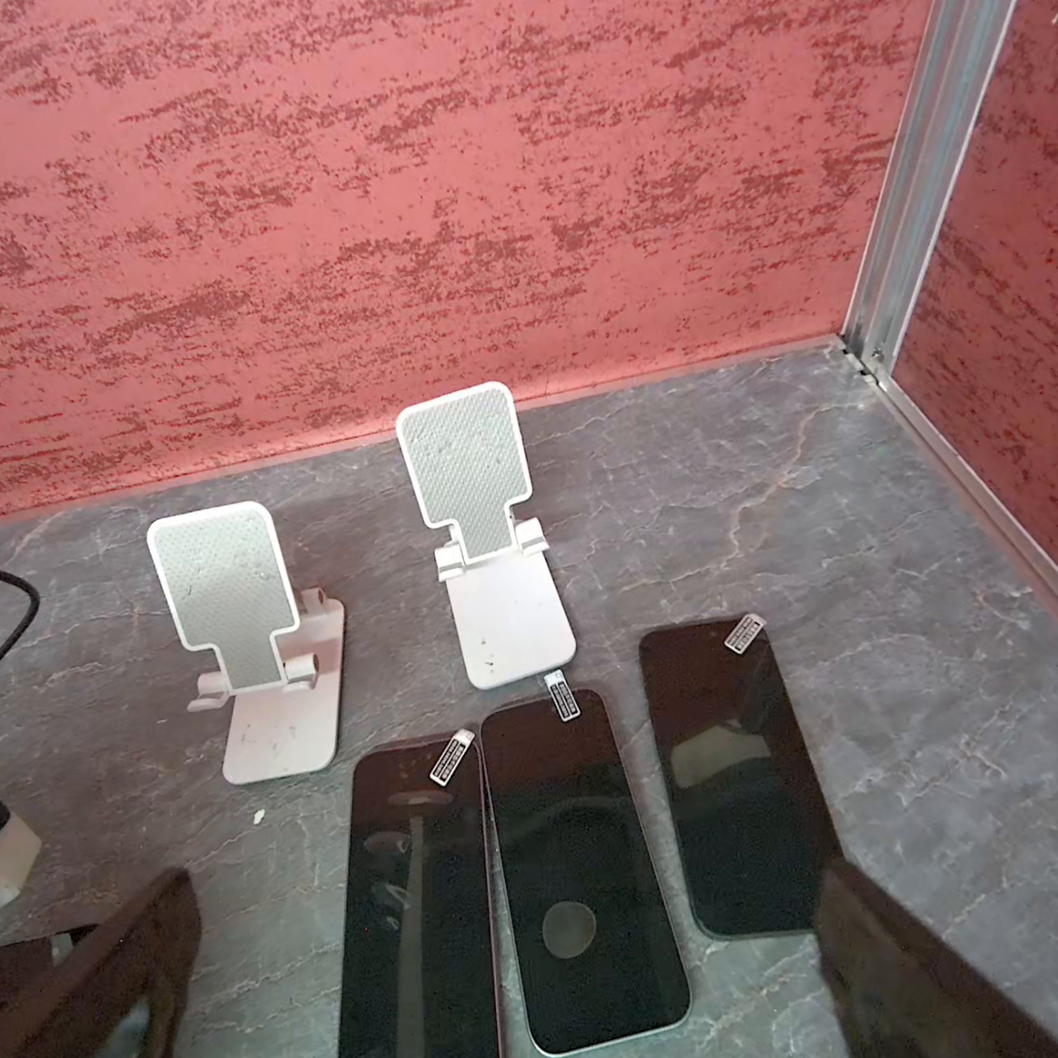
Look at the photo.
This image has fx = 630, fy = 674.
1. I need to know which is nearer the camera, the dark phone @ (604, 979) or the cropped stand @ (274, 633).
The dark phone is closest.
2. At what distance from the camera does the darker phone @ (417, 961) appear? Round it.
29 centimetres.
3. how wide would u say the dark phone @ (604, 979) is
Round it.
About 7 centimetres across.
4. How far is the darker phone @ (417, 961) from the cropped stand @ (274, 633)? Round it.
approx 17 centimetres
